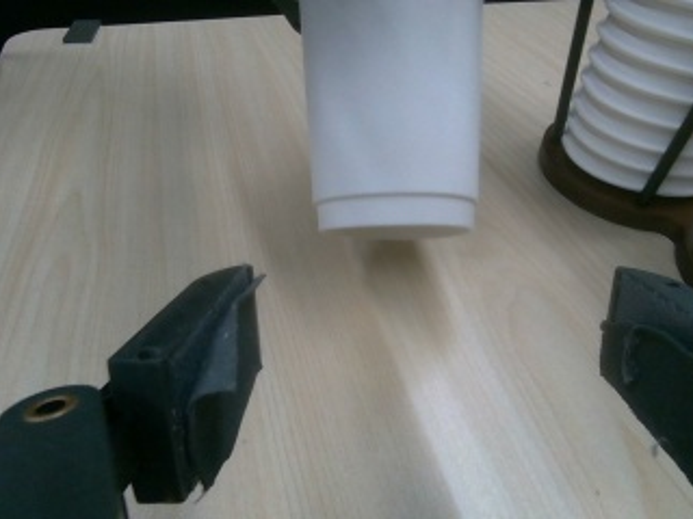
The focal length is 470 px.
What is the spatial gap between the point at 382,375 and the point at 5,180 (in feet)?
0.755

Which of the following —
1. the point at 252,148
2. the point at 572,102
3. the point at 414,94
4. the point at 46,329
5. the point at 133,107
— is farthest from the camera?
the point at 133,107

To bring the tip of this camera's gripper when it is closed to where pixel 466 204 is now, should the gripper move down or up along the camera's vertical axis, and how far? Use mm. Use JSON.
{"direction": "up", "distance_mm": 26}

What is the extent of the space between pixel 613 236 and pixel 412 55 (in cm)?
14.8

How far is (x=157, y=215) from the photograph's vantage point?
0.245 m

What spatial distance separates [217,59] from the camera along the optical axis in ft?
1.246

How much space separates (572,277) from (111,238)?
217 mm

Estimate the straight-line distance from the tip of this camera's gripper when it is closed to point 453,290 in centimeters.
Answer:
9.7

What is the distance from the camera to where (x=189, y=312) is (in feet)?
0.250

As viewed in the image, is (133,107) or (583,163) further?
(133,107)

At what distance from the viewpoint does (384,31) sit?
150mm

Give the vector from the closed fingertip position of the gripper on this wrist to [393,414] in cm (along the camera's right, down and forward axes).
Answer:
(-0.2, 4.8, 5.3)

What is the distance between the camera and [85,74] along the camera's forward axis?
0.357 meters

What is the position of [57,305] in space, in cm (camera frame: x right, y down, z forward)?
(-11.8, 1.9, 20.4)

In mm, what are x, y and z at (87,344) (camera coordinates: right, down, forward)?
(-99, 33, 189)

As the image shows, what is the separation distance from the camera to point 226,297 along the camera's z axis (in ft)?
0.269

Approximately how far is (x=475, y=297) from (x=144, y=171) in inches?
7.61

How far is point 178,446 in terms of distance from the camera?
6.6cm

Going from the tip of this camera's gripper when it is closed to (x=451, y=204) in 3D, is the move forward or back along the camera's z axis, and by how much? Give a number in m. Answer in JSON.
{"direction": "forward", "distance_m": 0.047}

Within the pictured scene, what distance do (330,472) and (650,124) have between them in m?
0.203

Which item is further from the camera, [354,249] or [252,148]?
[252,148]

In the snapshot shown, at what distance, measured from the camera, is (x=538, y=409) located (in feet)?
0.537

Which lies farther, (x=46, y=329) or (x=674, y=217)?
(x=674, y=217)

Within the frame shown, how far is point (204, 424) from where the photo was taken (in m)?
0.069

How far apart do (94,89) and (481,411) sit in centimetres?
33.1

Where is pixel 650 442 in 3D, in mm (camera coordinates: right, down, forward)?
(105, 64, 154)

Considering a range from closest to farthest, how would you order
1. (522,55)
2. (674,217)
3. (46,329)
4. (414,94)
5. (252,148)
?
(414,94), (46,329), (674,217), (252,148), (522,55)
